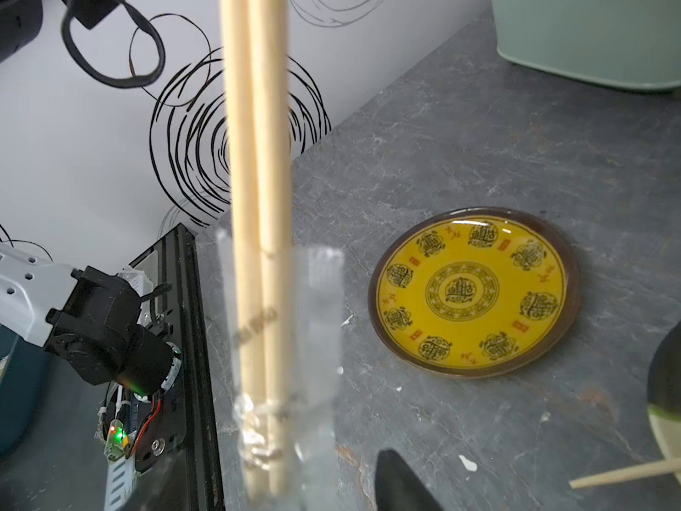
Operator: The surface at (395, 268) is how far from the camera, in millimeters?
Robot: about 356mm
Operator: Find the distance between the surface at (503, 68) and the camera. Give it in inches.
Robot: about 19.3in
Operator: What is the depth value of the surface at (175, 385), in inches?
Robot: about 15.0in
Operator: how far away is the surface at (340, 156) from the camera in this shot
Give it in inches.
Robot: about 21.1in
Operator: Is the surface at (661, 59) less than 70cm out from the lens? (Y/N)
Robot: Y
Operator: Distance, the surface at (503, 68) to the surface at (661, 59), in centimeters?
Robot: about 18.4cm
